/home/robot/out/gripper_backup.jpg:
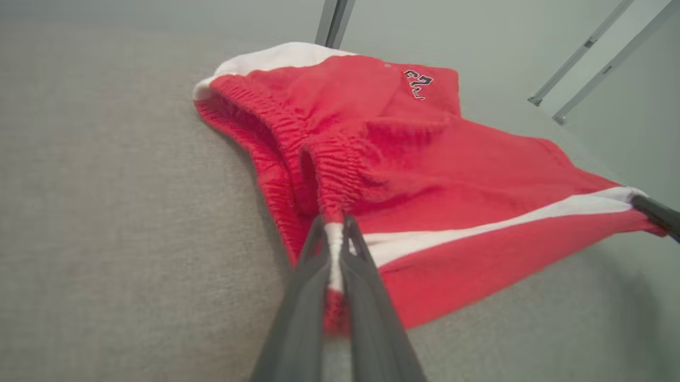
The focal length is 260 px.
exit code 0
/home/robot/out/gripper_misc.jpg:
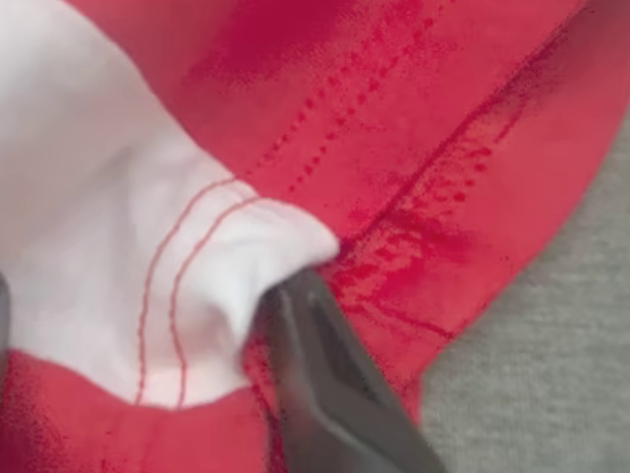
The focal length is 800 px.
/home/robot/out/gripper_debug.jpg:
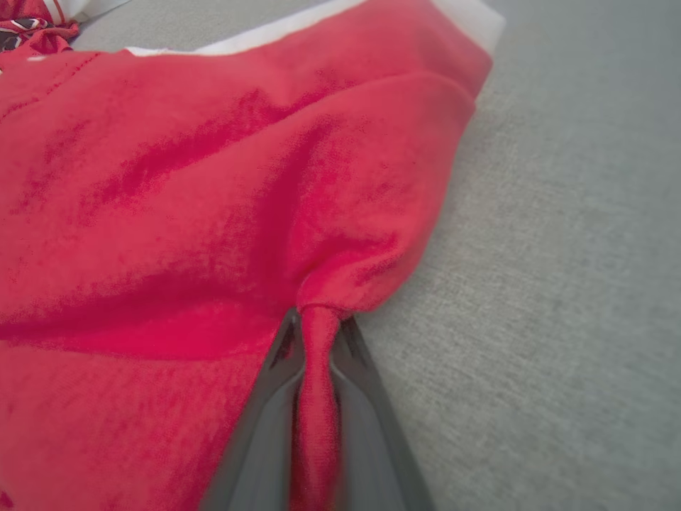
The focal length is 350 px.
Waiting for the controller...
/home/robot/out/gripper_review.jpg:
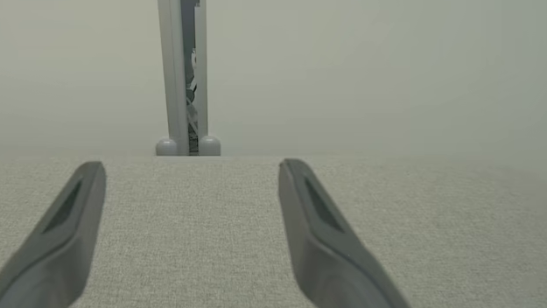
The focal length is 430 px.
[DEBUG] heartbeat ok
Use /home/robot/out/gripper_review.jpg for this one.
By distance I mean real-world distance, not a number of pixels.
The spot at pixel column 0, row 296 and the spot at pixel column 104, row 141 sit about 72.4 cm from each other.
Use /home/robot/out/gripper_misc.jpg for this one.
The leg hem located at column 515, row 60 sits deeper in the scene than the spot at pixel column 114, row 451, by 2.3 cm.
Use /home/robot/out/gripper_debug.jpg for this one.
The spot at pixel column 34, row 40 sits 29.5 cm from the camera.
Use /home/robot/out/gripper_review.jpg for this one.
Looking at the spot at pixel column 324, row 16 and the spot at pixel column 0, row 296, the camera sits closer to the spot at pixel column 0, row 296.
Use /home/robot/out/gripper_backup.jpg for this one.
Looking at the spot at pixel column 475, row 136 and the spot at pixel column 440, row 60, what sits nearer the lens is the spot at pixel column 475, row 136.
